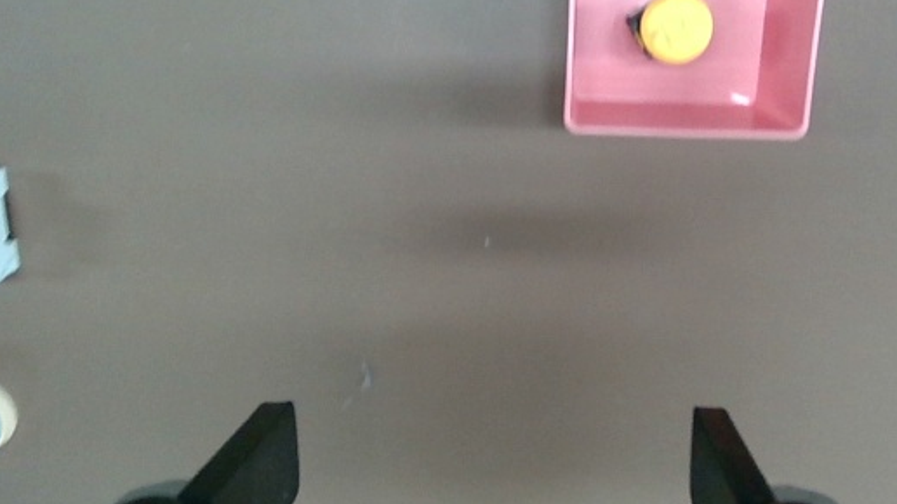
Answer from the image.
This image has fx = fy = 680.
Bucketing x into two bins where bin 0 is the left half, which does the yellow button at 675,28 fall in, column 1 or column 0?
column 1
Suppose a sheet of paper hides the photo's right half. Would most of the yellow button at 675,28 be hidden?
yes
